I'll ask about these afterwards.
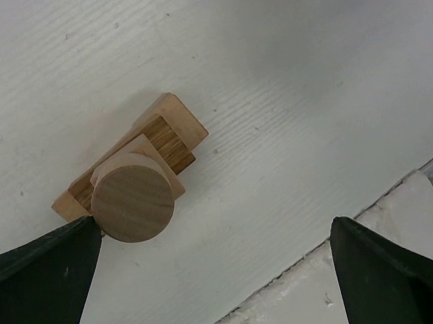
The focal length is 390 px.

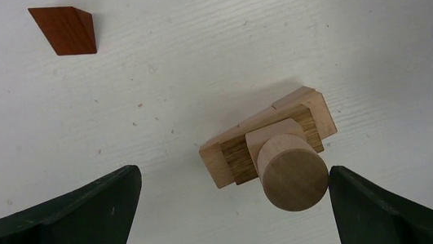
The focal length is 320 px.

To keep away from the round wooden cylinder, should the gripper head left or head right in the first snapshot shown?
right
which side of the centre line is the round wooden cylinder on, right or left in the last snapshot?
right
